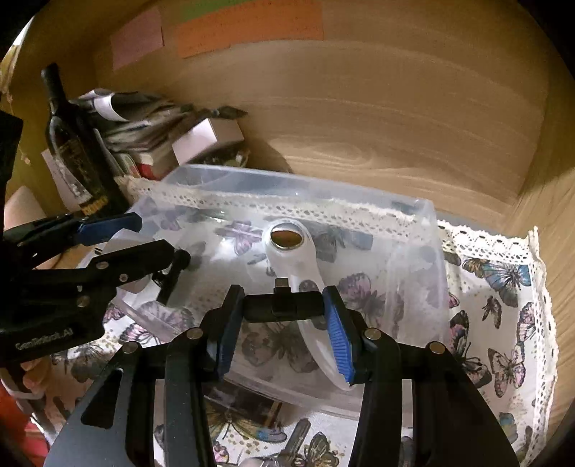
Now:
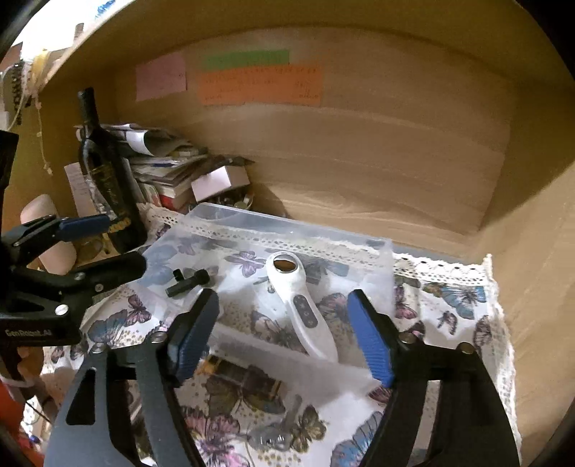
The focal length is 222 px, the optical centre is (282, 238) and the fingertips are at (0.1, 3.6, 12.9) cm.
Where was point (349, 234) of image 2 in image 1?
[372, 192]
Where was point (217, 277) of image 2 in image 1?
[203, 257]
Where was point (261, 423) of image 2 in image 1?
[255, 453]
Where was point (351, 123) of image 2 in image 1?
[363, 58]
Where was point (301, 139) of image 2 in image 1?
[303, 81]
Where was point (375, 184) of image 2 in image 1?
[399, 134]
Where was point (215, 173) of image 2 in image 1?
[198, 129]
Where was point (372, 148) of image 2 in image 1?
[391, 89]
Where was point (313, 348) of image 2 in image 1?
[324, 356]
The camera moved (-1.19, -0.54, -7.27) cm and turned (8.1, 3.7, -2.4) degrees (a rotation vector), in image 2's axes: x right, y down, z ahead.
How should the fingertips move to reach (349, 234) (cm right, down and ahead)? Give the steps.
Match in image 1: (372, 192)
Lens distortion: small
With the camera's turn undone = (372, 192) rotated by (-8.1, -3.7, 2.4) degrees = (355, 228)
Disparity in x = 355 − 349 = 6 px, too small to triangulate
Estimated depth ≈ 25.0 cm
Right of the camera ≈ 7.8 cm
Down from the camera ≈ -0.5 cm
Offset = (right, down, depth) − fingertips = (7.8, -0.5, 25.0) − (0.1, 3.6, 12.9) = (7.7, -4.1, 12.1) cm
Between the fingers? no
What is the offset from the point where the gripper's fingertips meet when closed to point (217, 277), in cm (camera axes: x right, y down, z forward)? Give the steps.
Match in image 1: (203, 257)
Lens distortion: small
With the camera's turn undone = (203, 257) rotated by (-8.1, -3.7, 2.4) degrees = (183, 286)
Disparity in x = 183 − 217 = -34 px
Pixels from centre = 183 − 282 = -99 px
Depth = (focal length × move right − pixels from centre × move ahead) / disparity = (222 × (-1.19) − (-99) × (-7.27)) / (-34) = (-264.18 − 719.73) / (-34) = -983.91 / (-34) = 28.9 cm
Right of the camera ≈ -8.7 cm
Down from the camera ≈ 5.3 cm
Offset = (right, down, depth) − fingertips = (-8.7, 5.3, 28.9) − (0.1, 3.6, 12.9) = (-8.8, 1.7, 16.0) cm
Between the fingers? no
